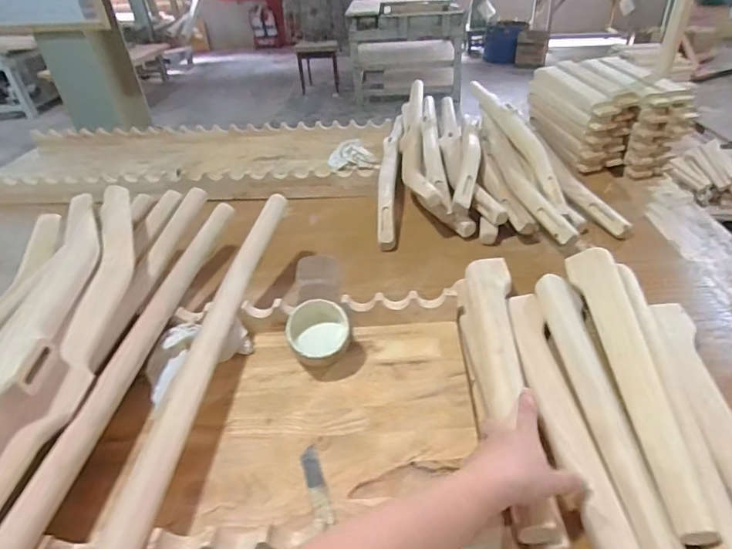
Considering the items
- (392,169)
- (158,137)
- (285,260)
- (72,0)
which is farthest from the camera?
(72,0)

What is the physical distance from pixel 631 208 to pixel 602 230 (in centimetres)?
14.3

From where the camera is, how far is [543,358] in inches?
23.68

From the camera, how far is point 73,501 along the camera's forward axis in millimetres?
491

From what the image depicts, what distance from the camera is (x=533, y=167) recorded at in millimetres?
920

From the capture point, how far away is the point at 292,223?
40.42 inches

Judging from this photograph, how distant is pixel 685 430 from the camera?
0.470 metres

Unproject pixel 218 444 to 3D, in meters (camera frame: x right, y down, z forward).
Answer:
(-0.172, 0.201, 0.575)

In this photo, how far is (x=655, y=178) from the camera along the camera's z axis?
3.422 feet

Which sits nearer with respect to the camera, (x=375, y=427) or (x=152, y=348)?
(x=375, y=427)

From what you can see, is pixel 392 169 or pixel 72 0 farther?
pixel 72 0

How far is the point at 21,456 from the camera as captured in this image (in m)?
0.481

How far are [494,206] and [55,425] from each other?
73.6 cm

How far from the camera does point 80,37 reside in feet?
6.601

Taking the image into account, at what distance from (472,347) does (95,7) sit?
77.09 inches

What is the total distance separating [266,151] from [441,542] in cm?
120.2

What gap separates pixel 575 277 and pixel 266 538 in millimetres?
526

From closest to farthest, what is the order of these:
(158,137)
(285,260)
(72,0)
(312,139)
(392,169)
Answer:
1. (285,260)
2. (392,169)
3. (312,139)
4. (158,137)
5. (72,0)

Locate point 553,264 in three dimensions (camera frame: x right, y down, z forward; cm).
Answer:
(33.8, -1.8, 81.7)

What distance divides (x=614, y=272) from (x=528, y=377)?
0.215 m

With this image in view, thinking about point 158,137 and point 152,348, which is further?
point 158,137

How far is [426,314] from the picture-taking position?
2.220ft

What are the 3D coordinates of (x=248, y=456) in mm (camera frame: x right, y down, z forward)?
(-132, 209, 555)
